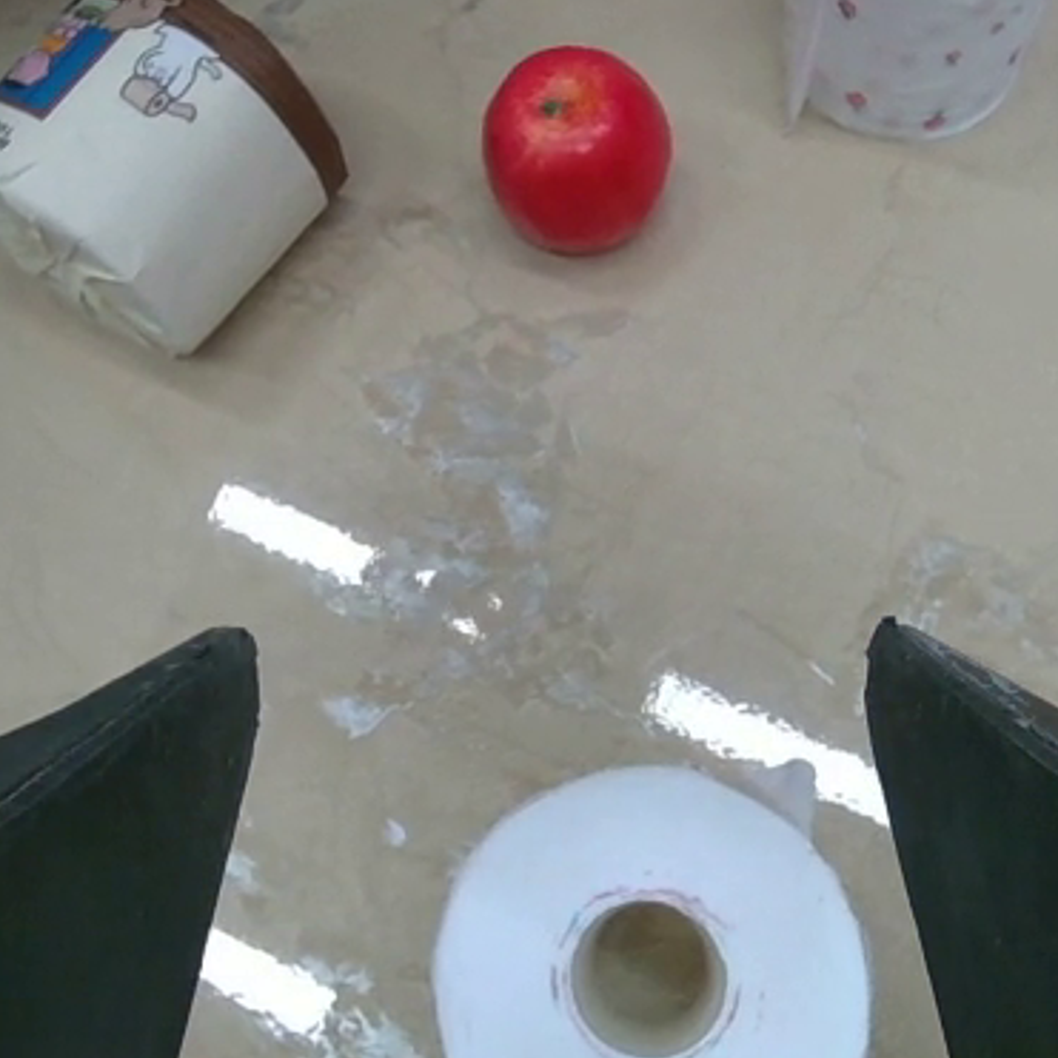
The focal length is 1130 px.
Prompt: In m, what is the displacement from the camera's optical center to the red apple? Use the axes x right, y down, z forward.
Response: 0.003, -0.147, 0.426

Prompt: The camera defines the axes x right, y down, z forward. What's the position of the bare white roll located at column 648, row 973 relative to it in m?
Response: 0.021, 0.120, 0.291

